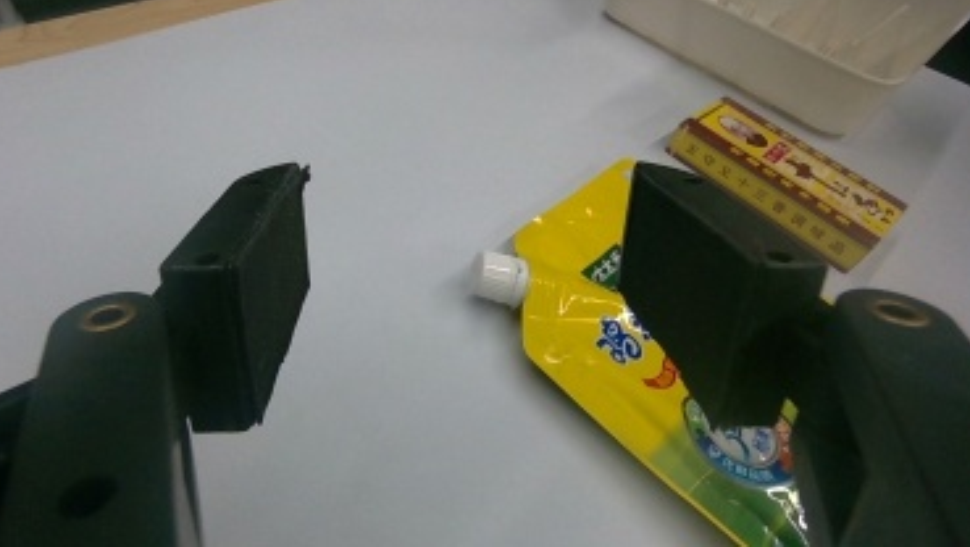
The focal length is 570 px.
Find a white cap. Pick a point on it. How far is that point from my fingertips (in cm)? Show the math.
Where the fingertips would meet: pixel (456, 207), depth: about 10.8 cm
White cap: pixel (498, 269), depth: about 23.9 cm
Forward = object depth - fingertip depth = 23.9 - 10.8 = 13.1 cm
Right of the fingertips: about 2.3 cm
Down from the fingertips: about 2.0 cm
Distance = sqrt(forward^2 + right^2 + down^2) = sqrt(13.1^2 + 2.3^2 + 2.0^2) = 13.4 cm
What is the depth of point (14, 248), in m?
0.235
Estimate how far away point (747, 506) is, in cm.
19.0
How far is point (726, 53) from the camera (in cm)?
41.9
